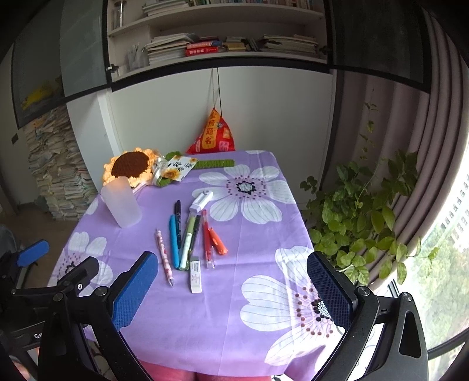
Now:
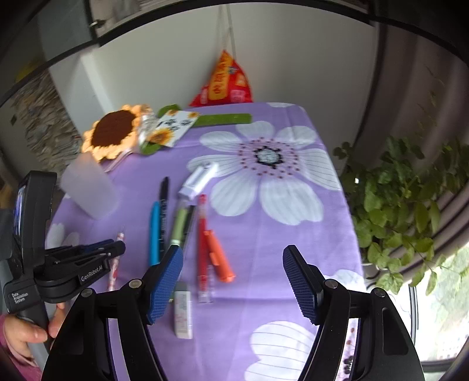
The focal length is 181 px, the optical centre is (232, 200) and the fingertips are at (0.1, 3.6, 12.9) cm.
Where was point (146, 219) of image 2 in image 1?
[166, 225]
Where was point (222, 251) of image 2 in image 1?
[219, 237]
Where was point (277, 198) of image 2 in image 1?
[252, 210]
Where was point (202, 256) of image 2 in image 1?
[207, 241]
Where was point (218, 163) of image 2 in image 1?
[213, 192]
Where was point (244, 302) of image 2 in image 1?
[234, 265]
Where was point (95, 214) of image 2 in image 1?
[123, 224]
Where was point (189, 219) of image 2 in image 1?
[197, 223]
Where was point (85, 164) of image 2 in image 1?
[120, 185]
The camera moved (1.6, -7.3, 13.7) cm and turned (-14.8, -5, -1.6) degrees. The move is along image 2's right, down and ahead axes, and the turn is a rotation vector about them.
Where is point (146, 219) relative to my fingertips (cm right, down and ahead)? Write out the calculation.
Match in image 1: (166, 225)
Lens distortion: small
Without the rotation = (166, 225) rotated by (14.8, 5, 1.6) degrees = (183, 176)
Disparity in y = 176 - 219 = -43 px
Pixels from centre = 176 - 200 = -24 px
Depth = (focal length * move down - pixels from centre * move ahead) / disparity = (181 * (-7.3) - (-24) * 13.7) / (-43) = (-1321.3 - (-328.8)) / (-43) = -992.5 / (-43) = 23.1 cm
Right of the camera ≈ -12.0 cm
Down from the camera ≈ 2.7 cm
Offset = (right, down, depth) - fingertips = (-12.0, 2.7, 23.1) - (0.1, 3.6, 12.9) = (-12.1, -0.9, 10.2) cm
Between the fingers? no
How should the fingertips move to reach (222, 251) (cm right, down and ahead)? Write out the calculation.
Match in image 1: (219, 237)
Lens distortion: small
Without the rotation = (219, 237) rotated by (14.8, 5, 1.6) degrees = (235, 190)
Disparity in y = 190 - 251 = -61 px
Pixels from centre = 190 - 200 = -10 px
Depth = (focal length * move down - pixels from centre * move ahead) / disparity = (181 * (-7.3) - (-10) * 13.7) / (-61) = (-1321.3 - (-137)) / (-61) = -1184.3 / (-61) = 19.4 cm
Right of the camera ≈ -1.2 cm
Down from the camera ≈ 5.6 cm
Offset = (right, down, depth) - fingertips = (-1.2, 5.6, 19.4) - (0.1, 3.6, 12.9) = (-1.3, 2.0, 6.5) cm
Between the fingers? no
